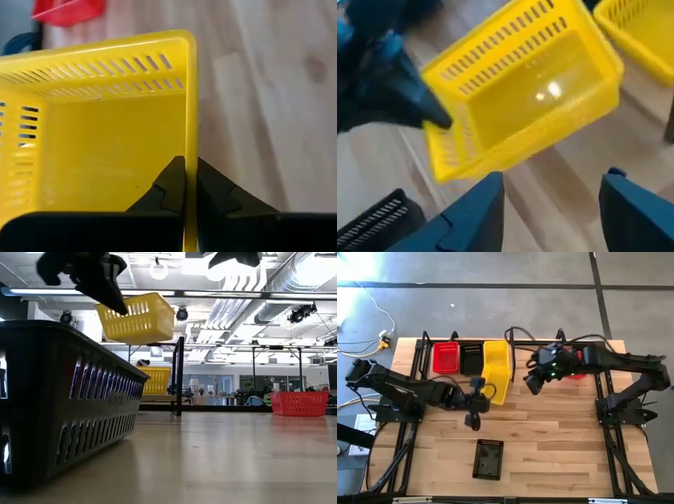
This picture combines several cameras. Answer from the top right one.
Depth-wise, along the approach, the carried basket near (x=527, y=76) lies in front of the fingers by 218 millimetres.
